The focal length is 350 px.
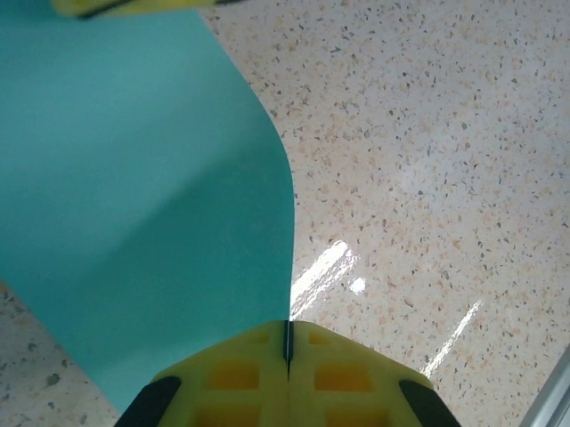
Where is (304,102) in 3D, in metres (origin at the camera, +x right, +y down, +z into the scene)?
(0.008, -0.045, 0.143)

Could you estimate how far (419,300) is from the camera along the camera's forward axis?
6.50 inches

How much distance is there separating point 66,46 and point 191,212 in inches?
2.63

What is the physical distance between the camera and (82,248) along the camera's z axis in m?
0.11

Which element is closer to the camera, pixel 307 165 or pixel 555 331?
pixel 307 165

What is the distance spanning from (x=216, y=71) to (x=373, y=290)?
0.11 metres

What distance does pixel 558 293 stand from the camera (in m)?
0.21

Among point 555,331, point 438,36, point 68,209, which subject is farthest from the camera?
point 555,331

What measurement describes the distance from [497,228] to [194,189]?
16.2 cm

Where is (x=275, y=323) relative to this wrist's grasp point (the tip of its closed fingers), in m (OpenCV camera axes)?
(-0.004, -0.007, -0.007)

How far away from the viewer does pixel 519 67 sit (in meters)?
0.20

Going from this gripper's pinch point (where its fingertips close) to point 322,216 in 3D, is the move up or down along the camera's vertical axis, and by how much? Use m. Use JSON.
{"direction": "up", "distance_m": 0.033}

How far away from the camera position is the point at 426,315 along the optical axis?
167 mm

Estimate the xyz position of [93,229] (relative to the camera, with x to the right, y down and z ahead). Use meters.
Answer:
(-0.064, 0.006, 0.115)

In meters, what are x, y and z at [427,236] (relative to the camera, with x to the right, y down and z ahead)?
(0.070, 0.011, 0.168)

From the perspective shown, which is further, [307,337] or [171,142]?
[171,142]

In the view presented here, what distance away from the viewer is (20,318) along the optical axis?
10.3 cm

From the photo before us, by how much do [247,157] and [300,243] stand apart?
0.04 meters

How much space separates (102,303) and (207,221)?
0.147ft

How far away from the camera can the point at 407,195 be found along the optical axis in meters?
0.16

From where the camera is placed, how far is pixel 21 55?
0.347 ft

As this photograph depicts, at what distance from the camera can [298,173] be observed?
0.14 metres

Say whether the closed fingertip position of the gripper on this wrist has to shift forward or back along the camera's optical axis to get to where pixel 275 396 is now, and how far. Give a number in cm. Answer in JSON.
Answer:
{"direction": "back", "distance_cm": 3.5}

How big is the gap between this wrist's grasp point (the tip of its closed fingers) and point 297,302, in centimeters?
4.7

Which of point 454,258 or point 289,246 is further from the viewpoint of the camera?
point 454,258

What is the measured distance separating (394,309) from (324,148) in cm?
8.1

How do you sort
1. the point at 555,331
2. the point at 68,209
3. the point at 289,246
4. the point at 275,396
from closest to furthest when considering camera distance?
the point at 275,396, the point at 68,209, the point at 289,246, the point at 555,331
